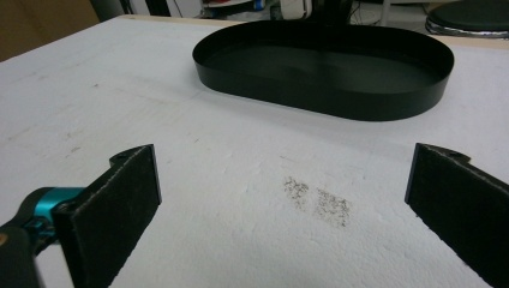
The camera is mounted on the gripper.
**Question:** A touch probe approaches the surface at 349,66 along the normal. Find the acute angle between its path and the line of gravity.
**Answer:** 2°

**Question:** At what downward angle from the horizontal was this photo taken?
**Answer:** 41°

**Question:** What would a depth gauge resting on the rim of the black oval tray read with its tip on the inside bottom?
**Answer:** 2.7cm

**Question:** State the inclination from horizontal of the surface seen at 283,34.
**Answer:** 85°

